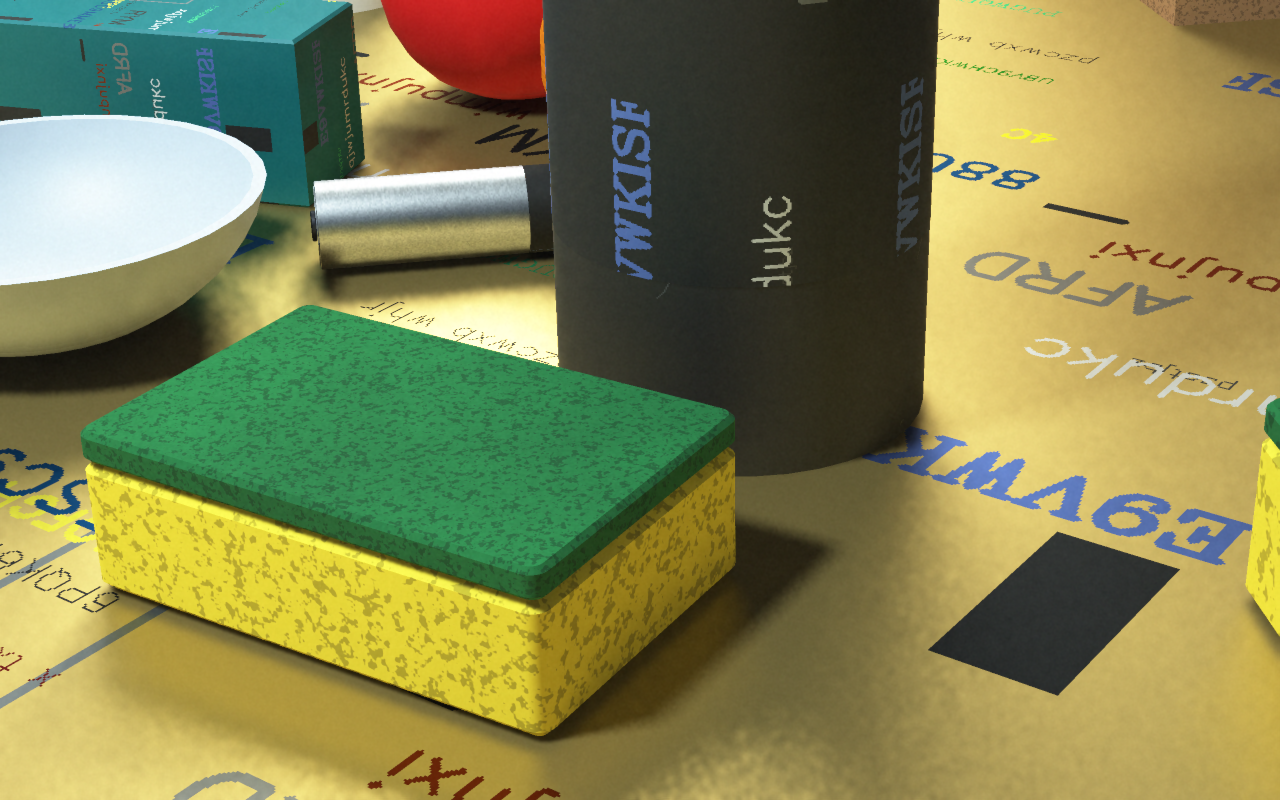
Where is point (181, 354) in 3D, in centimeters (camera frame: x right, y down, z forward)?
(-10.1, -1.0, 48.2)

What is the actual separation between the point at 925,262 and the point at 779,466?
0.051m

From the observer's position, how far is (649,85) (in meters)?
0.395

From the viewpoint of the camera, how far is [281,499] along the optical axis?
357 mm

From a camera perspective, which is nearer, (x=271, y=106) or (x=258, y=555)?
(x=258, y=555)

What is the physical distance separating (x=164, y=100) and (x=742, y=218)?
0.214m

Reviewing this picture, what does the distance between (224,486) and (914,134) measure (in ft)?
0.478

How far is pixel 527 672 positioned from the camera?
0.342 metres

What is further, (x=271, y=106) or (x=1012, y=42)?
(x=1012, y=42)

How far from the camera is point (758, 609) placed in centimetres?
38.2

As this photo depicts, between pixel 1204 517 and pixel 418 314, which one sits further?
pixel 418 314

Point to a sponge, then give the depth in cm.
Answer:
(418,509), 35.1 cm

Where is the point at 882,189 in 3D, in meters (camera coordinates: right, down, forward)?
(0.045, -0.039, 0.410)

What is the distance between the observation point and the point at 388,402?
1.267ft

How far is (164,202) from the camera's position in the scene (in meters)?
0.529

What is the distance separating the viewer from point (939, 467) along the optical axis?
428 millimetres

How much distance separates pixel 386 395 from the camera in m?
0.389

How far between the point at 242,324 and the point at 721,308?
0.445 feet
